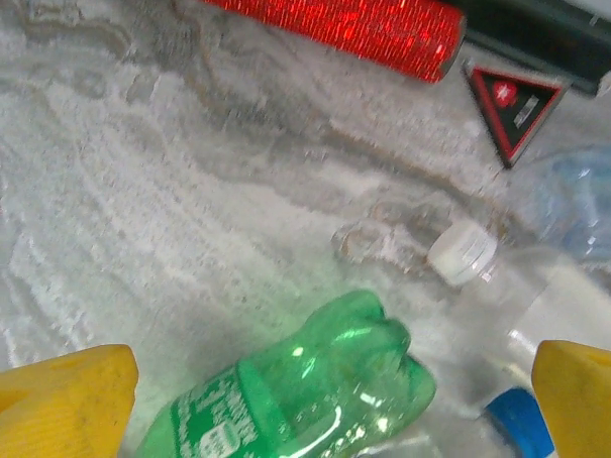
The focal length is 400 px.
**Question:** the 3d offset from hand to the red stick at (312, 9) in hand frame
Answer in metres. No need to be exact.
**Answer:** left by 0.01 meters, up by 0.08 meters, forward by 0.15 meters

